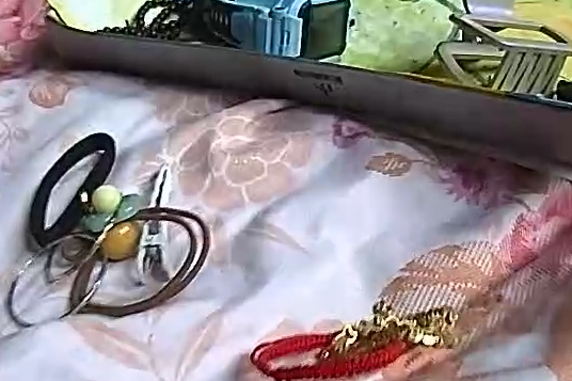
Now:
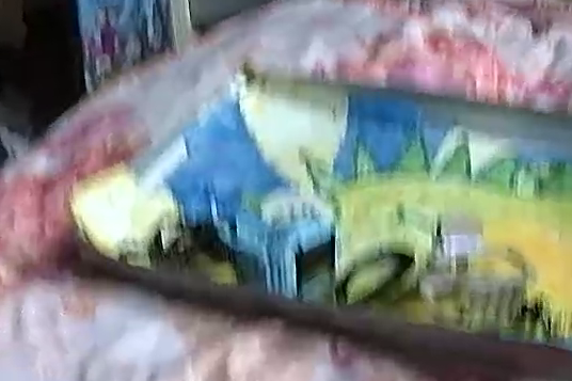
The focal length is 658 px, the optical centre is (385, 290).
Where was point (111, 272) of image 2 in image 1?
[88, 63]
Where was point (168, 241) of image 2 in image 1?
[151, 18]
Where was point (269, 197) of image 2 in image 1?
out of view
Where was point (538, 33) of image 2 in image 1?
out of view
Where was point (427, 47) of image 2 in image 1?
out of view
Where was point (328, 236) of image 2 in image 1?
out of view
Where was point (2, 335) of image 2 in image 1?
out of view
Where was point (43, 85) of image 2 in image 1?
out of view
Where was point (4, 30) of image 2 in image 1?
out of view
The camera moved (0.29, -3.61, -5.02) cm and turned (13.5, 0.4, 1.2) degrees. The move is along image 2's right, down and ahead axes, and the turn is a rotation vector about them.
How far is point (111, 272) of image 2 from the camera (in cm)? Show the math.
Same point in image 1: (88, 63)
Lens distortion: too large to triangulate
Depth by eye ~ 40.0 cm
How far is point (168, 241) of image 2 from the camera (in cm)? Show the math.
Same point in image 1: (151, 18)
Lens distortion: too large to triangulate
Depth by eye ~ 41.9 cm
